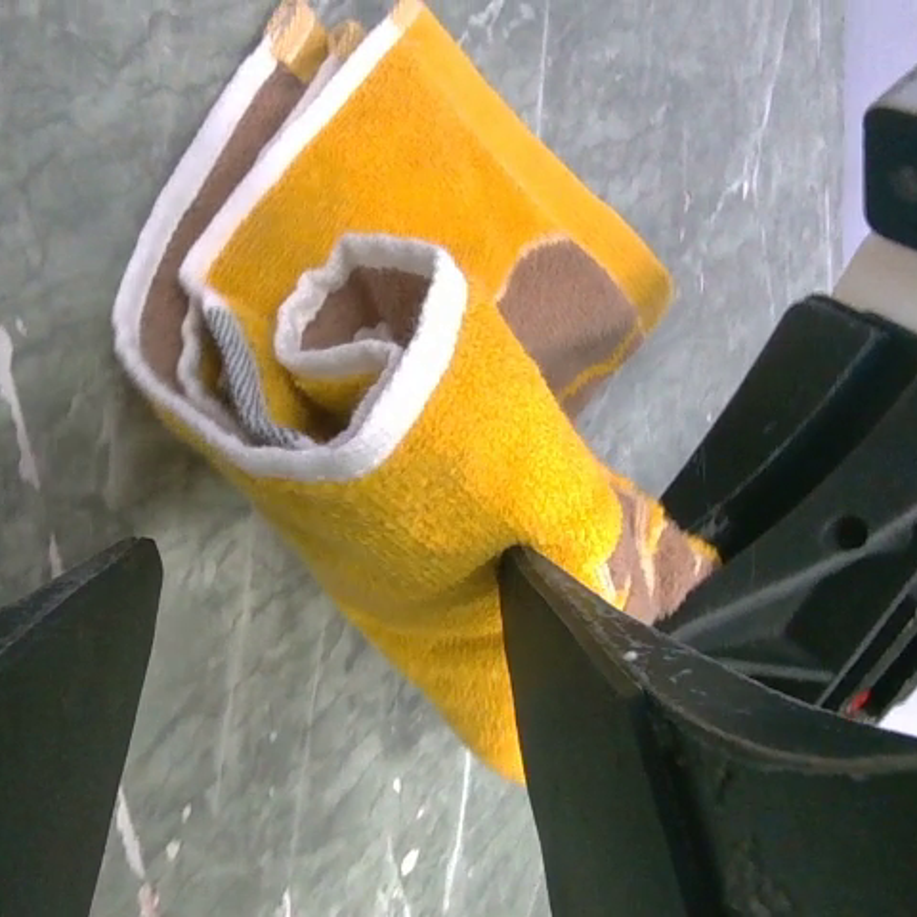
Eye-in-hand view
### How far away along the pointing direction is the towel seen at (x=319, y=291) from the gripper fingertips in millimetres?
approx. 55 mm

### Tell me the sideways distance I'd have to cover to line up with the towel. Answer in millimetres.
left: 3 mm

